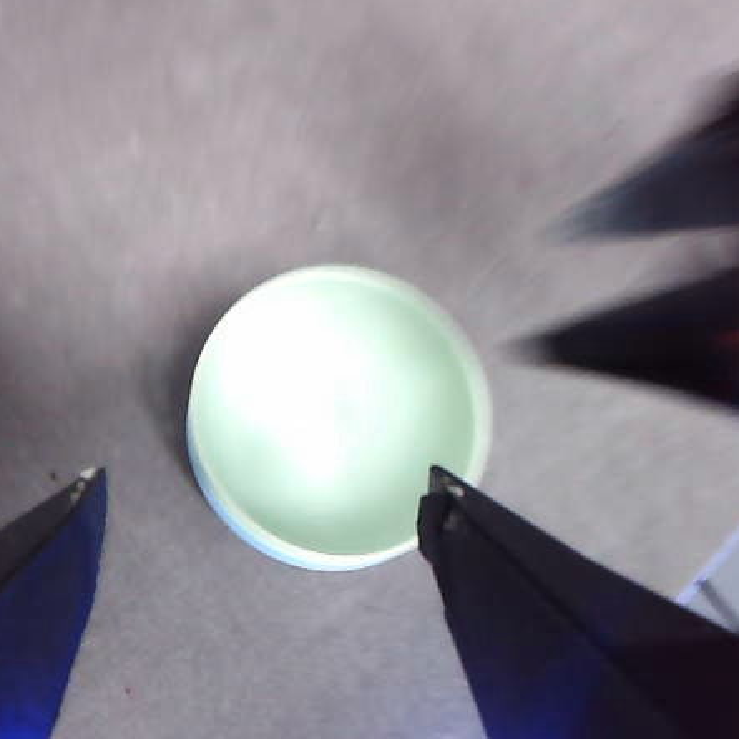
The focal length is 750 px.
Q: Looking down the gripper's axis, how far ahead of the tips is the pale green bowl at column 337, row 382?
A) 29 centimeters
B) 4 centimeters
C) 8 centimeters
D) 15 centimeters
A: A)
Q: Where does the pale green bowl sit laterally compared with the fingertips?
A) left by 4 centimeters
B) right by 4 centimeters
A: B)
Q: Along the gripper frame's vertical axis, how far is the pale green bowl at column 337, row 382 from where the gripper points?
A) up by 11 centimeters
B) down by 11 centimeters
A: B)
